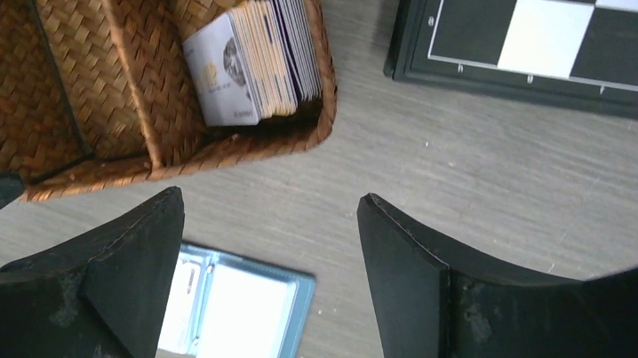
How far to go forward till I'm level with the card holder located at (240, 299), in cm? Approx. 2.0 cm.
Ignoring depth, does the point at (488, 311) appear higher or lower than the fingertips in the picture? In the picture, the point at (488, 311) appears lower than the fingertips.
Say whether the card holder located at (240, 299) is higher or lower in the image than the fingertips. The card holder located at (240, 299) is lower in the image.
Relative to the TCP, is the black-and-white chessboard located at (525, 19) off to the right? yes
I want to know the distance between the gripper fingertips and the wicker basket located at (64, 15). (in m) I estimate 0.214 m.
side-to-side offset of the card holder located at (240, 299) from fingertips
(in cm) Just about 2.6 cm to the left.
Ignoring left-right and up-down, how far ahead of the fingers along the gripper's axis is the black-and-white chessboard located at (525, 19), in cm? The black-and-white chessboard located at (525, 19) is 9.3 cm ahead.
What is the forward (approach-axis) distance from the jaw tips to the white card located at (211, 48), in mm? 95 mm from the fingertips.
